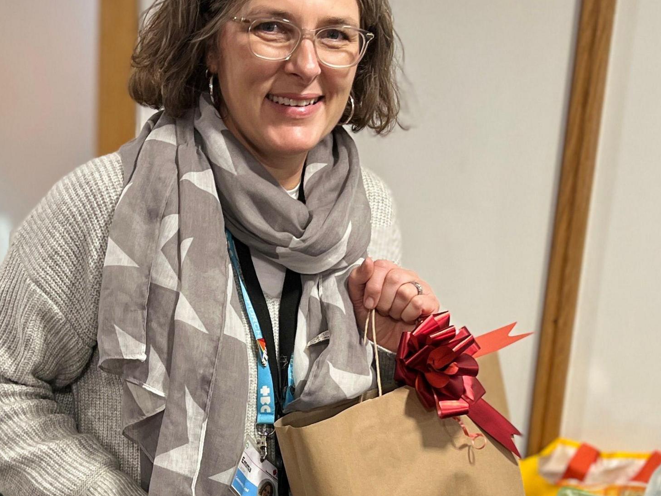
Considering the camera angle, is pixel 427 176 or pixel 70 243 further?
pixel 427 176

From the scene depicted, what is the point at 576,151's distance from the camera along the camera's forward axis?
1.83 m

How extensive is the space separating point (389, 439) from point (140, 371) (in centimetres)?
30

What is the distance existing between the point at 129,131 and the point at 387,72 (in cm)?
91

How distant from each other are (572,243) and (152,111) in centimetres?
90

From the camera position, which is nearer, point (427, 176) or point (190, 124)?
point (190, 124)

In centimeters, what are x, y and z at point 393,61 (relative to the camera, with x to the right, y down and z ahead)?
(9, -26, 141)

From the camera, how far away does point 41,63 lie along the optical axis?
2.26 metres

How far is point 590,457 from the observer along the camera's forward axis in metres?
1.83

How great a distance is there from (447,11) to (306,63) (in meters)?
0.82

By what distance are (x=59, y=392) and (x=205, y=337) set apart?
10.6 inches

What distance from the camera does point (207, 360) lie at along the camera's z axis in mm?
1143

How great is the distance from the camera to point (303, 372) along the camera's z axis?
1.22 metres

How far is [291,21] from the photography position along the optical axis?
1.14 m

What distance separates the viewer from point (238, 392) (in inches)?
45.3

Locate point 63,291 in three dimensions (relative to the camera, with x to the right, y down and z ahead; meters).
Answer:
(-0.32, 0.05, 1.17)

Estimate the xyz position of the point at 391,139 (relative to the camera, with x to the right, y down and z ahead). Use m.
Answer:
(0.12, -0.21, 1.97)

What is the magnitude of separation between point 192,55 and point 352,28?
0.19 metres

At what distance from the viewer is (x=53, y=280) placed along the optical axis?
1163mm

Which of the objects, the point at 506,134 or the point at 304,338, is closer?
the point at 304,338

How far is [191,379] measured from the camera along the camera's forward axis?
114cm
